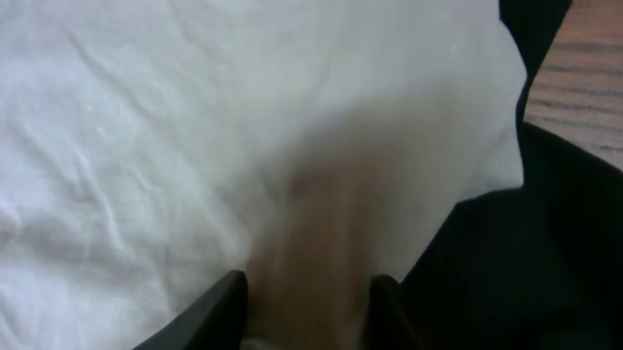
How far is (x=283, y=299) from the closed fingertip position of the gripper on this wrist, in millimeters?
19

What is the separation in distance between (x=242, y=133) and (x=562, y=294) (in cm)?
11.9

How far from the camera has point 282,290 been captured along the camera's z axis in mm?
110

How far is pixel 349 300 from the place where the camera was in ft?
0.35

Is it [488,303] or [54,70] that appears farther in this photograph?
[54,70]

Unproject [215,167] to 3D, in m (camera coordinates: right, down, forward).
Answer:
(-0.037, -0.003, 0.120)

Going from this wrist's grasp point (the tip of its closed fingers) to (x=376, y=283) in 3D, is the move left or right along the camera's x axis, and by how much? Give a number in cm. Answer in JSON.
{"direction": "right", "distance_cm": 2.0}

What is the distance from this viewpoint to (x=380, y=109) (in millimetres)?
114

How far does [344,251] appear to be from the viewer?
0.11 meters

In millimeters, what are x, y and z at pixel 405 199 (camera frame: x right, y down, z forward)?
(32, 8, 111)

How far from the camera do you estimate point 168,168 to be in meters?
0.12

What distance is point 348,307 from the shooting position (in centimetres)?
10.6

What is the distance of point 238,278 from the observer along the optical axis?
0.287 feet

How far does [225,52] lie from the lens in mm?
123

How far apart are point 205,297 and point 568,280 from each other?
108 mm

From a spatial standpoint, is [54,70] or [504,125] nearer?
[504,125]

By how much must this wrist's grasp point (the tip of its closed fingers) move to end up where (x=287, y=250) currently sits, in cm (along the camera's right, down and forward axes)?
(-0.8, -0.7, 1.6)

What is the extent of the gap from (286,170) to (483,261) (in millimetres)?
74

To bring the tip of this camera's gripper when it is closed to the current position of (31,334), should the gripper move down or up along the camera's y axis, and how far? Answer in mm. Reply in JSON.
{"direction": "down", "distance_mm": 25}

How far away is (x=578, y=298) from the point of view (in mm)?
96

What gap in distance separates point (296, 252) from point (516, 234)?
0.07 metres

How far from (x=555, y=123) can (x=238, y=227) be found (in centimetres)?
12.4

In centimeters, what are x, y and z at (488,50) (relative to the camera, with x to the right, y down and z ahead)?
(6.3, -4.5, 11.3)

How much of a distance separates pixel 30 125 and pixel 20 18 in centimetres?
5.4
